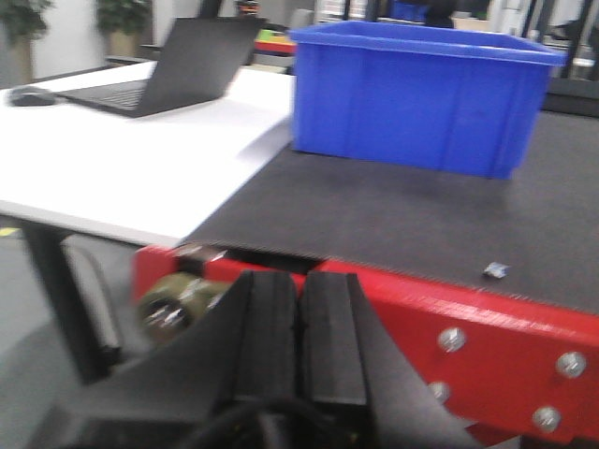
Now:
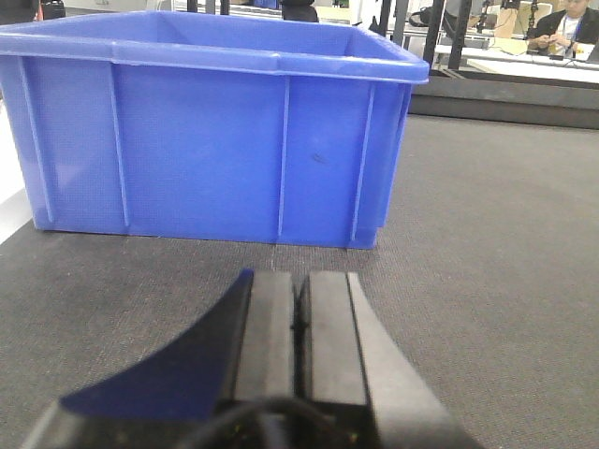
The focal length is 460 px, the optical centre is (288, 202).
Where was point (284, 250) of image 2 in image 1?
[447, 175]
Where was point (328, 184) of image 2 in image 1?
[484, 132]
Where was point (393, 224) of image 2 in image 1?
[524, 171]
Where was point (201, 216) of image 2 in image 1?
[397, 148]
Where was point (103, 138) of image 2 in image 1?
[349, 95]
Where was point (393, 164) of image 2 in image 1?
[531, 122]
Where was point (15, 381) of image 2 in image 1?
[322, 201]
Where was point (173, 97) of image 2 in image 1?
[395, 72]
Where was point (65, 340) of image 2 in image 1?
[338, 192]
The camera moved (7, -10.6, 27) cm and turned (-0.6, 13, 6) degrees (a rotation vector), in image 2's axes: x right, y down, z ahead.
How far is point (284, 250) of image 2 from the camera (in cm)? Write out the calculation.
Same point in image 1: (447, 175)
Lens distortion: small
Corrected for the turn = (447, 175) rotated by (0.6, -13, -6) degrees = (333, 161)
Parallax in y = 161 - 250 = -89 px
Pixels from centre = 161 - 202 = -41 px
Depth = (focal length * move down - pixels from centre * move ahead) / parallax = (460 * (-10.6) - (-41) * 27) / (-89) = (-4876 - (-1107)) / (-89) = -3769 / (-89) = 42.3 cm
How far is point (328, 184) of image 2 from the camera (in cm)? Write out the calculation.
Same point in image 1: (484, 132)
Lens distortion: small
Corrected for the turn = (484, 132) rotated by (0.6, -13, -6) degrees = (362, 118)
Parallax in y = 118 - 184 = -66 px
Pixels from centre = 118 - 202 = -84 px
Depth = (focal length * move down - pixels from centre * move ahead) / parallax = (460 * (-10.6) - (-84) * 27) / (-66) = (-4876 - (-2268)) / (-66) = -2608 / (-66) = 39.5 cm
